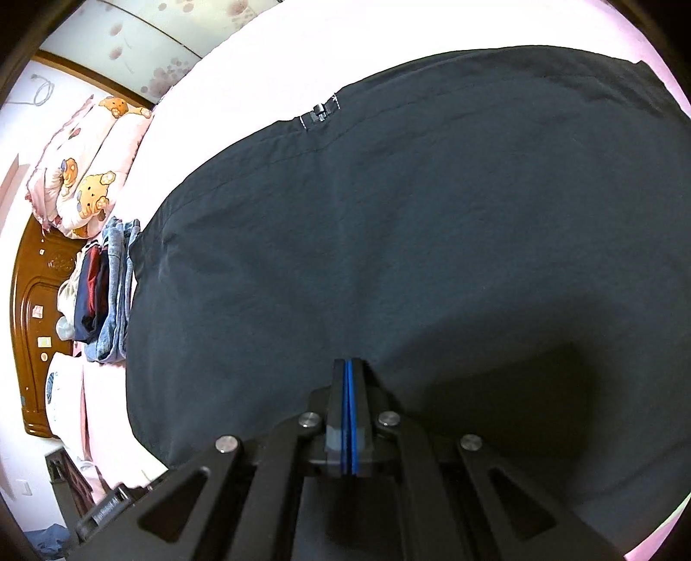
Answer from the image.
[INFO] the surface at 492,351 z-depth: 96mm
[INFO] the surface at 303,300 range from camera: 145mm
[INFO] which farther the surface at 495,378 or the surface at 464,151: the surface at 464,151
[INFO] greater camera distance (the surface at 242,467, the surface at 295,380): the surface at 295,380
